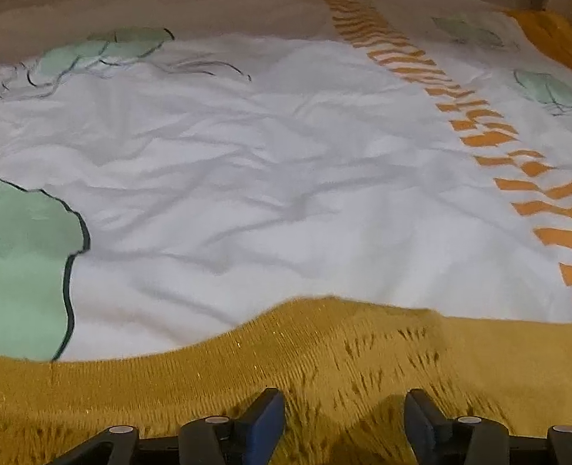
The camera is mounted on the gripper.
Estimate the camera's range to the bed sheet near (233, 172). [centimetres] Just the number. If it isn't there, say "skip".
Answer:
28.4
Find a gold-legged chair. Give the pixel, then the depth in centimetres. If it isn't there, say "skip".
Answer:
skip
